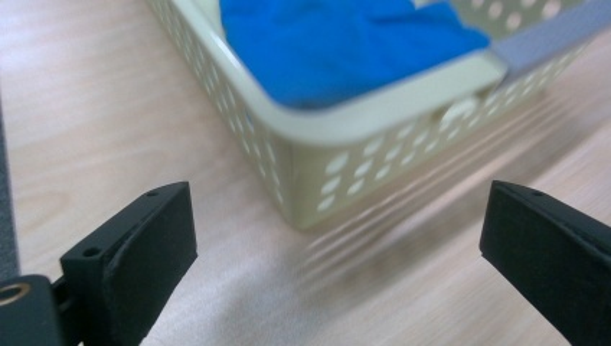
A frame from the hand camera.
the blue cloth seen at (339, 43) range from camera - 0.174 meters
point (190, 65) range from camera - 0.190 meters
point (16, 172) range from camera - 0.157 meters
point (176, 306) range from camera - 0.126 meters
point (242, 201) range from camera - 0.152 meters
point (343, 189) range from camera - 0.128 meters
